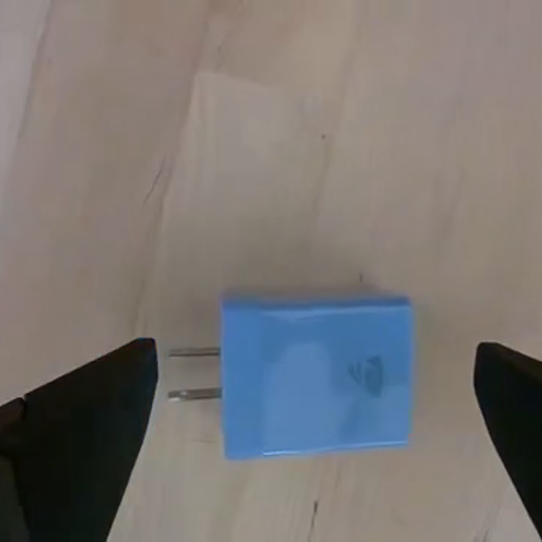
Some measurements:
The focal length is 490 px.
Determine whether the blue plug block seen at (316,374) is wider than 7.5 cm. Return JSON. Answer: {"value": false}
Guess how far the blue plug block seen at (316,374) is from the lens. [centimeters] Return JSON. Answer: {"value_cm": 13.8}
